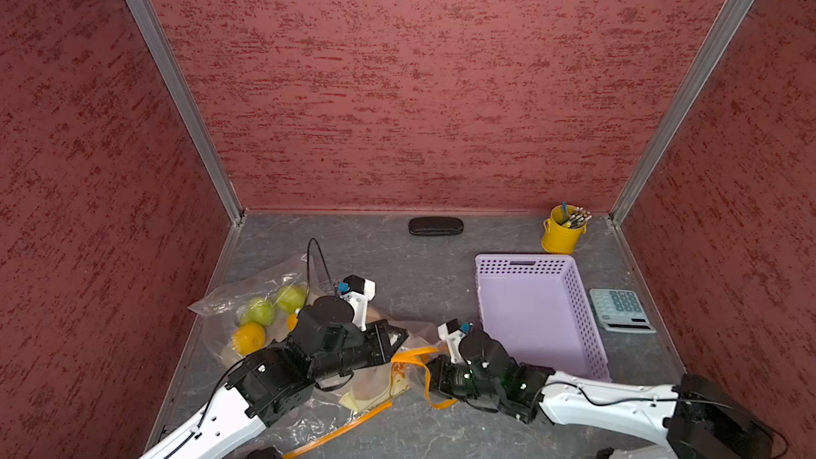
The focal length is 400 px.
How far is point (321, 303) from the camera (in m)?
0.534
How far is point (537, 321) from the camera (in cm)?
97.3
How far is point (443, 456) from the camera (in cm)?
80.6
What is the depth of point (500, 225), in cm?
121.1
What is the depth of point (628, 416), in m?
0.491
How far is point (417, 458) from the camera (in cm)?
80.3
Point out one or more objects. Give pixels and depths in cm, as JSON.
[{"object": "yellow pen cup", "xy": [561, 233], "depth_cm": 107.5}, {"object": "grey desk calculator", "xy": [617, 310], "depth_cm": 100.1}, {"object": "black glasses case", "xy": [424, 224], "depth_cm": 118.1}, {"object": "pens in cup", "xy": [573, 217], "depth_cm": 99.7}]
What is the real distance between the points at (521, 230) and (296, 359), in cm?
85.0
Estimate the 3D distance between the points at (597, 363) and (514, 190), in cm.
53.8
